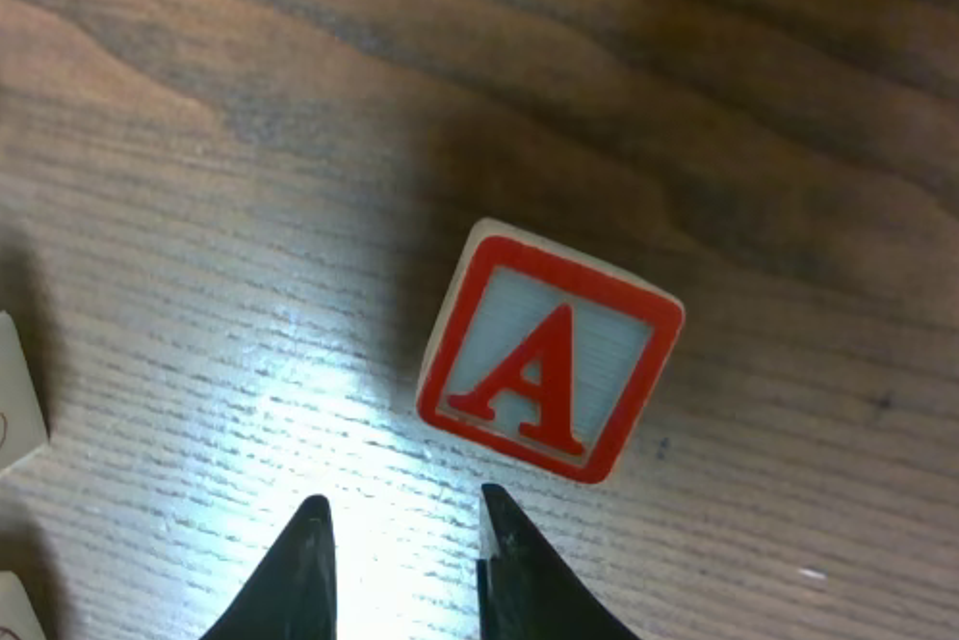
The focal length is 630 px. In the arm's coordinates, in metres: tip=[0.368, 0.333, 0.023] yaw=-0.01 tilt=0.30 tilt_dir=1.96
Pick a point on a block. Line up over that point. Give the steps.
Block: at (557, 330)
Going straight down, the gripper lands at: (408, 475)
Error right in the picture ≈ 0.024 m
Error up in the picture ≈ 0.034 m
Picture right, in the arm's axes = (cos(yaw), sin(yaw)) = (cos(-0.01), sin(-0.01)) = (1.000, -0.010)
Picture up, in the arm's axes = (-sin(yaw), cos(yaw)) = (0.010, 1.000)
Move = error right * picture right + error up * picture up = 0.024 * (1.000, -0.010) + 0.034 * (0.010, 1.000) = (0.024, 0.034) m
Target = tip + move = (0.368, 0.333) + (0.024, 0.034) = (0.392, 0.367) m
Length of the move = sqrt(0.024^2 + 0.034^2) = 0.042 m
Lined up before moving (within 0.02 m)? 0.042 >= 0.02, so no
